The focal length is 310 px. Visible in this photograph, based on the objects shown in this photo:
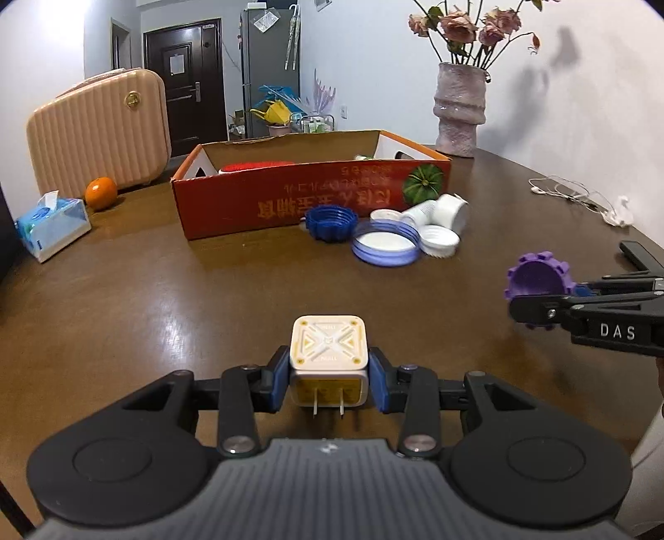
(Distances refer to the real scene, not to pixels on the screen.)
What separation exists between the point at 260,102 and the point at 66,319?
9.699 feet

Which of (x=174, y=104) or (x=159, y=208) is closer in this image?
(x=159, y=208)

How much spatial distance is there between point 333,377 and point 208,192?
0.24 m

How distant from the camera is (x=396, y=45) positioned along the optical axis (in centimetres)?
113.4

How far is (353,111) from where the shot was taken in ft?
5.69

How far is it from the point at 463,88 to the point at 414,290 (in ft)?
2.00

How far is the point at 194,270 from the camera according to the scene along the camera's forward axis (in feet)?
0.90

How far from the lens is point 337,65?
5.856ft

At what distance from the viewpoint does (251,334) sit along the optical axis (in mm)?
210

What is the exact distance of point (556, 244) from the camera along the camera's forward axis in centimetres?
32.7

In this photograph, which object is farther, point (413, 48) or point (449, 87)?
point (413, 48)

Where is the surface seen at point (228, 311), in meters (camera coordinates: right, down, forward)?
(-0.078, 0.027, 0.229)

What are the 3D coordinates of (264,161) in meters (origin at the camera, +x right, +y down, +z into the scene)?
(-0.112, -0.198, 0.501)

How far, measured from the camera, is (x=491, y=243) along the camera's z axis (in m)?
0.32

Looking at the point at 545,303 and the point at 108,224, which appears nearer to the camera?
the point at 545,303

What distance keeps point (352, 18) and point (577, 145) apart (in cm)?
161.2

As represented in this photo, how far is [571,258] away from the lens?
0.30 m

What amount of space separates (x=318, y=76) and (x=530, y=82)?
2033mm

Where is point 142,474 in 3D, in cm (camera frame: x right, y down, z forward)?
(-3.5, 3.7, 4.1)

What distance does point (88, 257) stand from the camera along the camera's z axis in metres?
0.30

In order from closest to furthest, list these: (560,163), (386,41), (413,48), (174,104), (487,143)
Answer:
1. (560,163)
2. (487,143)
3. (413,48)
4. (386,41)
5. (174,104)

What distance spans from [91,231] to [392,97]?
1.40m

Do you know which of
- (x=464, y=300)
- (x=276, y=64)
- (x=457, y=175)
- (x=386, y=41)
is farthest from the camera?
(x=276, y=64)
